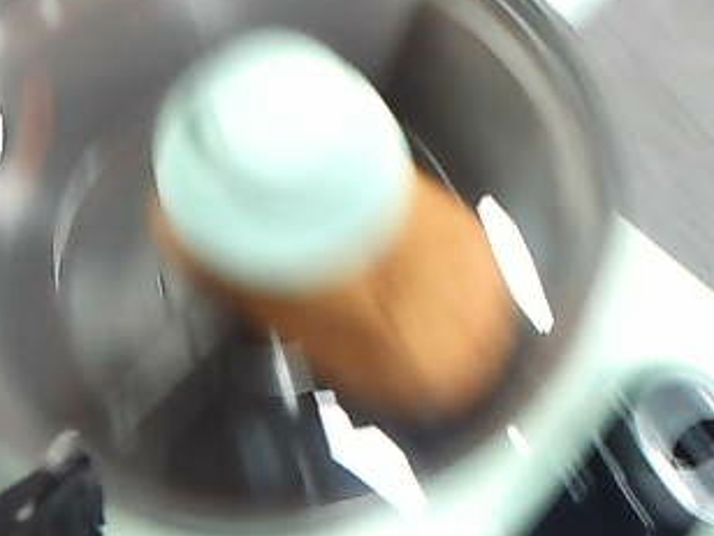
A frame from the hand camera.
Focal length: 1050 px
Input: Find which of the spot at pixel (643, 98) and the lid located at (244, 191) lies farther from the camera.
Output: The spot at pixel (643, 98)
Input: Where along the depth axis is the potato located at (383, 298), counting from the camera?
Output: Approx. 228 millimetres
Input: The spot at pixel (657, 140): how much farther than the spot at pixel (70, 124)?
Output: Approx. 152 millimetres
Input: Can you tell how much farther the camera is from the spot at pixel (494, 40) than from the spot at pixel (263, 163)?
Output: Approx. 58 millimetres
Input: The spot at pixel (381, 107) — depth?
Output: Approx. 199 millimetres
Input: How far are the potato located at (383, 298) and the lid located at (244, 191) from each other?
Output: Approx. 48 millimetres
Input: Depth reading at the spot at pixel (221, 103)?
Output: Approx. 188 millimetres
